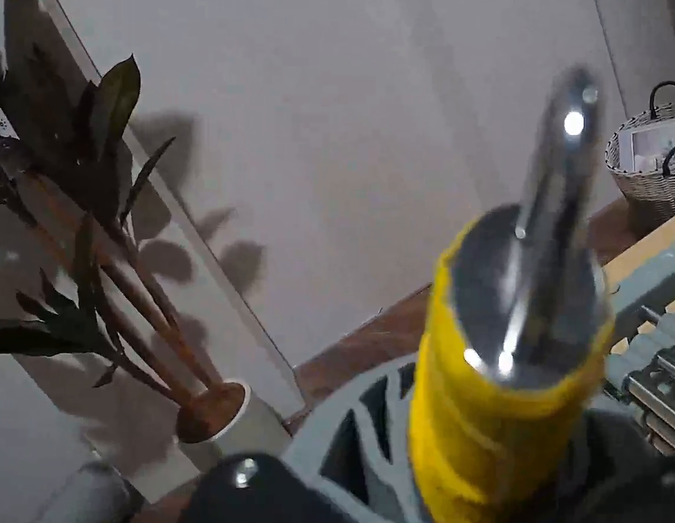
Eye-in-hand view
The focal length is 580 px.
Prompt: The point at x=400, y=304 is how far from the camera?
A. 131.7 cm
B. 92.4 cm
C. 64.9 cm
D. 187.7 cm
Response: D

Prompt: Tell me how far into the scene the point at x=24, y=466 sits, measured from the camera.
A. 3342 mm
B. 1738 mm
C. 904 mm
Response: B

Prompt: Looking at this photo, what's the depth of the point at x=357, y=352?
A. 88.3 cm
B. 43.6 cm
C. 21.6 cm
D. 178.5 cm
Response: D

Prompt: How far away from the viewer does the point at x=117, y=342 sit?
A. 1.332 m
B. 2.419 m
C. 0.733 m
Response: A

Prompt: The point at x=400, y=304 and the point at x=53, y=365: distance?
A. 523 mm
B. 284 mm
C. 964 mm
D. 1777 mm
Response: C

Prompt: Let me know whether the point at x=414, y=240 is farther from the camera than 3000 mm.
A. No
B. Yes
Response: A

